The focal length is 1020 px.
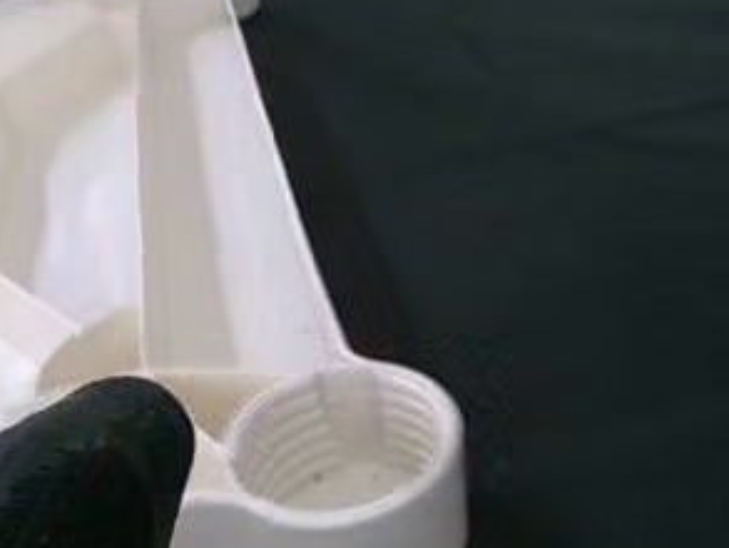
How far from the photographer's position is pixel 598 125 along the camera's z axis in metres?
0.428

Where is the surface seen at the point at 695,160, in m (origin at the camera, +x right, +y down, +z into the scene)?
(0.129, -0.044, 0.387)

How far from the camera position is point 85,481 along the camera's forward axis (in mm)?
81

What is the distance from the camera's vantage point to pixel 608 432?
0.256 metres

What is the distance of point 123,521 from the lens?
0.275 ft

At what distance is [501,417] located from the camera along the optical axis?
0.873 feet

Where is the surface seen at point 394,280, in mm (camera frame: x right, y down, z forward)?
(11, 2, 338)

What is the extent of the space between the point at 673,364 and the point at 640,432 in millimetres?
32

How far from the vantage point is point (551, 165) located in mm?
401

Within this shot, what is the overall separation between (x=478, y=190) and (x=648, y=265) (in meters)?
0.084

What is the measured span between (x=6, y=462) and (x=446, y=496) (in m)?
0.142

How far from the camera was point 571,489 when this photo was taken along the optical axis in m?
0.239

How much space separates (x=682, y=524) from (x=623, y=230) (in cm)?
14.5

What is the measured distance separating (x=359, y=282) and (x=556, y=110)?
16.0 centimetres

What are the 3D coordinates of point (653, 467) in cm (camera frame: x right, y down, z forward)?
(7.0, 4.7, 24.2)

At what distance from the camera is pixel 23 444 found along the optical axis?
8.3cm

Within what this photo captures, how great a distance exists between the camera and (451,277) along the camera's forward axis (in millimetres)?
334
